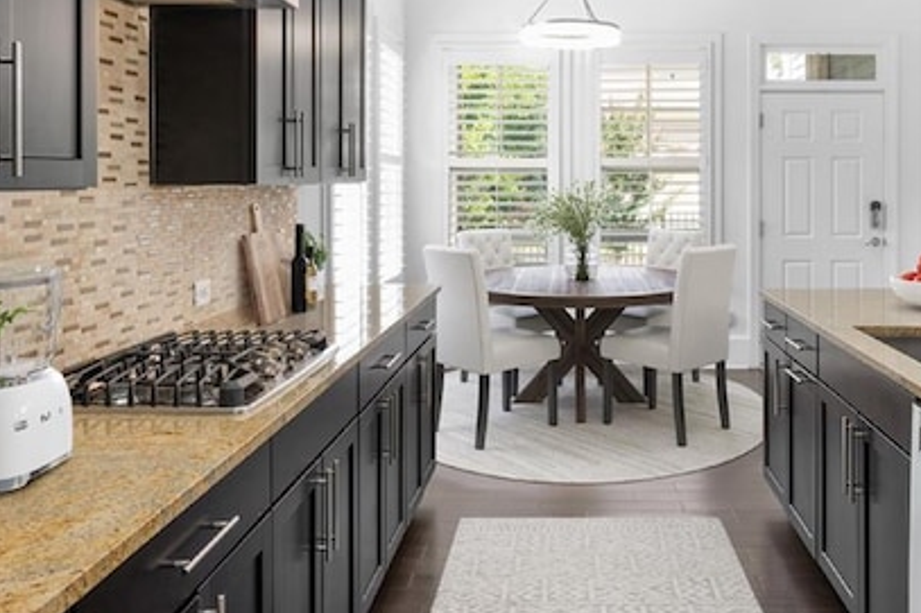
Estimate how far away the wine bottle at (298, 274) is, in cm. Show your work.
Endpoints: (299, 223), (298, 313)
Physical span ~ 32.6 cm
Span in pixels = sqrt((299 - 298)**2 + (313 - 223)**2) = 90 px
Focal length ~ 890 px
Depth = focal length * physical span / span in pixels = 890 * 32.6 / 90 = 322.4 cm
